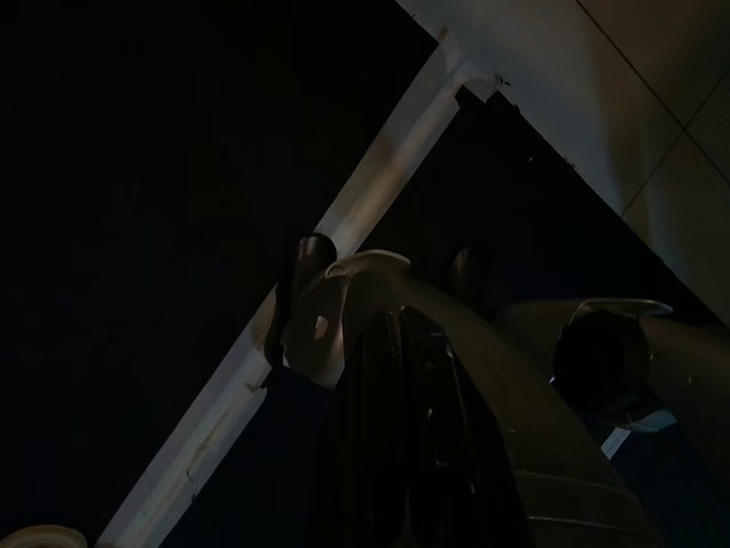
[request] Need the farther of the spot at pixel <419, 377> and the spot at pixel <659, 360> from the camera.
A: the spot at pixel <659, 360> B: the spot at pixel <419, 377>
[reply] A: the spot at pixel <659, 360>
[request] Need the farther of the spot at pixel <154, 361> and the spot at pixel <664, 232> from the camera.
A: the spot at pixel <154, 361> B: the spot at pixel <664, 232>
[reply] B: the spot at pixel <664, 232>
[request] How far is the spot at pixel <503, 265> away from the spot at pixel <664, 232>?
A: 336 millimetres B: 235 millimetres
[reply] A: 336 millimetres
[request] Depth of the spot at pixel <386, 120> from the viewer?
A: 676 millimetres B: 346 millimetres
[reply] A: 676 millimetres
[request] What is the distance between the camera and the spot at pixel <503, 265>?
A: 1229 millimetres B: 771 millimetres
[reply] B: 771 millimetres
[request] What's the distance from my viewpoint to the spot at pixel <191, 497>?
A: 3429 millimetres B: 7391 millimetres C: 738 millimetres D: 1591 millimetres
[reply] C: 738 millimetres
